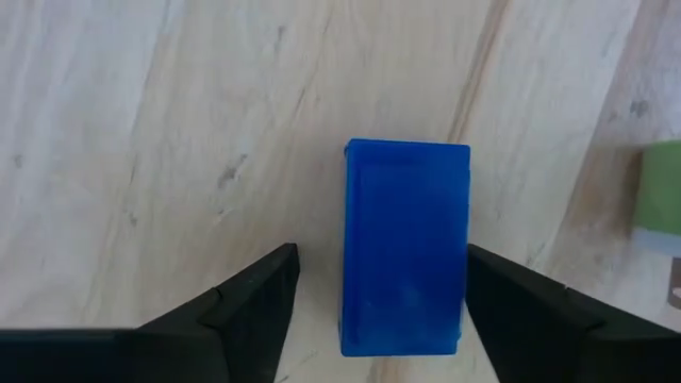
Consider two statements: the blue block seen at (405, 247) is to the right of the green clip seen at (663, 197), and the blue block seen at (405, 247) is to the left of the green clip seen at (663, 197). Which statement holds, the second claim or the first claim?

the second claim

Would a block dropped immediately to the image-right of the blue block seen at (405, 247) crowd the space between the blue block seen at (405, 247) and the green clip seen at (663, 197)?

yes

